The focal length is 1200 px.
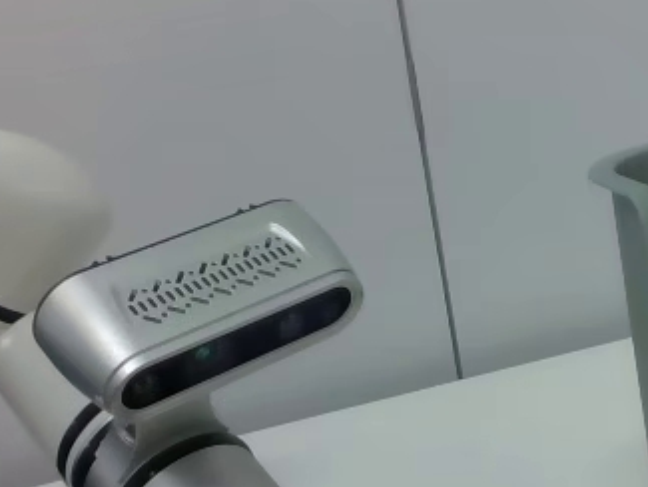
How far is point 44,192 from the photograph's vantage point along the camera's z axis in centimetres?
52.5

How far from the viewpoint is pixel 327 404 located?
841mm

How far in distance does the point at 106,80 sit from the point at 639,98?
35.2 cm

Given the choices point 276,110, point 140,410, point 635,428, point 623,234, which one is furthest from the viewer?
point 276,110

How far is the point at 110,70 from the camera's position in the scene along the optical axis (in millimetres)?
771

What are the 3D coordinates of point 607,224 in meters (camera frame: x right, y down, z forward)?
(0.199, -0.014, 0.841)

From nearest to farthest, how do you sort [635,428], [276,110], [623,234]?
1. [623,234]
2. [635,428]
3. [276,110]

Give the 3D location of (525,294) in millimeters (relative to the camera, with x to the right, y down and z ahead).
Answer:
(142, 36, 844)

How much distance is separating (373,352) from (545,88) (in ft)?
0.703

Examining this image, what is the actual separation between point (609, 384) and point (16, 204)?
15.92 inches

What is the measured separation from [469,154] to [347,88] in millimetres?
94

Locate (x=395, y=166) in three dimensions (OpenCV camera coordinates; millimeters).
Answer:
(48, -51, 809)

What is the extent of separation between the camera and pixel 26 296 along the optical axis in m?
0.529

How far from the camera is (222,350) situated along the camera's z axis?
1.256ft

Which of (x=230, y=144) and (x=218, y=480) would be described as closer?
(x=218, y=480)

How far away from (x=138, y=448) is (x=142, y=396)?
5.8 centimetres

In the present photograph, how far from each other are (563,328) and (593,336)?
0.024 meters

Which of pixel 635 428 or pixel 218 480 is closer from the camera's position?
pixel 218 480

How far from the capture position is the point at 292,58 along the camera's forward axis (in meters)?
0.783

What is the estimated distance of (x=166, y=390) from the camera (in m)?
0.380

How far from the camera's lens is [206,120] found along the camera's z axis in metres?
0.786

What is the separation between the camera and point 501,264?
836 mm

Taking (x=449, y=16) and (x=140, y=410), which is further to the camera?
(x=449, y=16)
